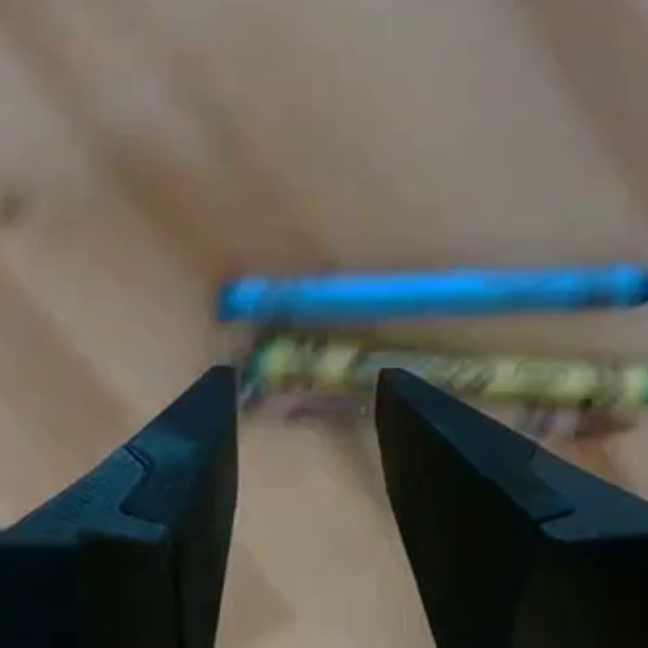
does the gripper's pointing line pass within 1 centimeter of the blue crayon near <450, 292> No.
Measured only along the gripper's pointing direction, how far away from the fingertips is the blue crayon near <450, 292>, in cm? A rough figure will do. 2 centimeters ahead.
